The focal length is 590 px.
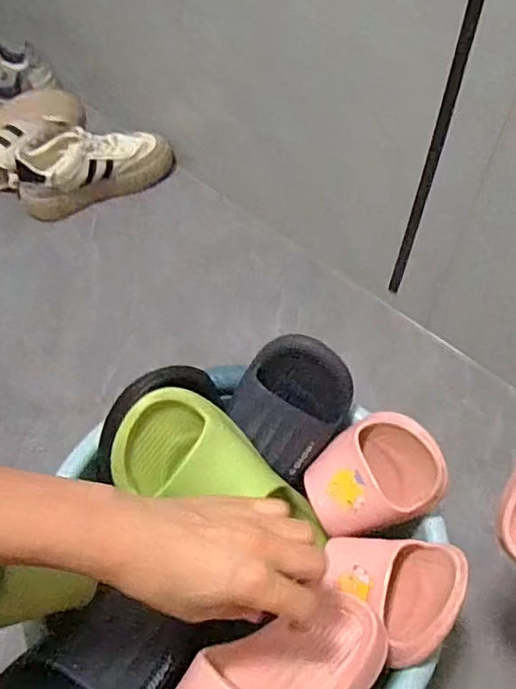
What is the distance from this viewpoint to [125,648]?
433 millimetres

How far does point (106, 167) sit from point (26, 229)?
15.8 centimetres

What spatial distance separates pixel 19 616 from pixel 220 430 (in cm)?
20.0

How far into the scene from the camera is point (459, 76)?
608 millimetres

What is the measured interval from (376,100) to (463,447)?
17.42 inches

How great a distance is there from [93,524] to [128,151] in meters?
0.79

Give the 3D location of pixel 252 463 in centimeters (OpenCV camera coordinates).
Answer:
(-0.4, 10.5, 50.7)

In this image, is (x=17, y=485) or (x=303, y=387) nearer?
(x=17, y=485)

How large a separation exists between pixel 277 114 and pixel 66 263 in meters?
0.38

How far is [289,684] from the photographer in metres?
0.40

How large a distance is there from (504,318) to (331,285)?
0.828ft

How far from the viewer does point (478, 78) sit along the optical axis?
1.952ft

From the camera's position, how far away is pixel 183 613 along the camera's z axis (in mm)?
322

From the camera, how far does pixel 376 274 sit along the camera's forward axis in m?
0.86

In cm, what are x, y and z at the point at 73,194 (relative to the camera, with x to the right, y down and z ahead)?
(-28.1, -22.6, 95.6)

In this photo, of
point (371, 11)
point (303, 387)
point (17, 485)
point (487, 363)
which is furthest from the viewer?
point (487, 363)

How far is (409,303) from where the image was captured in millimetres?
849

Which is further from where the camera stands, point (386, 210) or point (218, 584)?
point (386, 210)

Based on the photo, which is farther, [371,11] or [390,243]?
[390,243]

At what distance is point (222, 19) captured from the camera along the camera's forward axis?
874 millimetres

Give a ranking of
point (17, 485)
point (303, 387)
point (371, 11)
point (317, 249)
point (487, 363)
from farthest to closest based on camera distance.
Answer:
point (317, 249)
point (487, 363)
point (371, 11)
point (303, 387)
point (17, 485)

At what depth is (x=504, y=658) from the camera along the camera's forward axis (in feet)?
1.92

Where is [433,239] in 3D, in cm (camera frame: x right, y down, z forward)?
(22.5, -13.1, 75.8)
